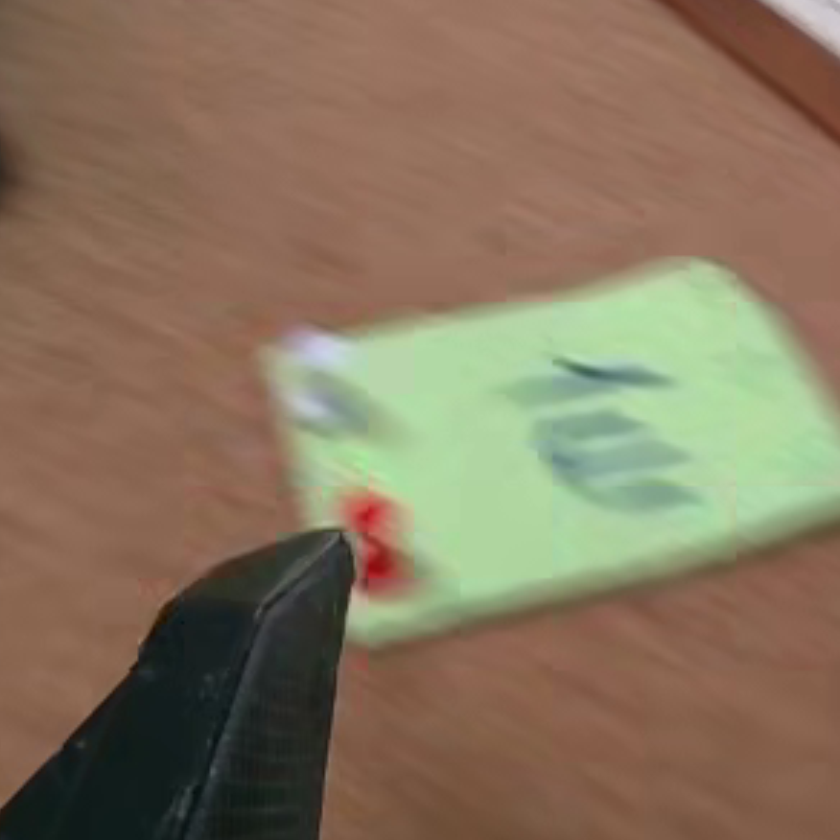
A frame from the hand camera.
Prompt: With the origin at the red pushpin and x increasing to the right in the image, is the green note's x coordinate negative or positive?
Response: positive

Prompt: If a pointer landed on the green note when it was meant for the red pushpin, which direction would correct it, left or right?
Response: left

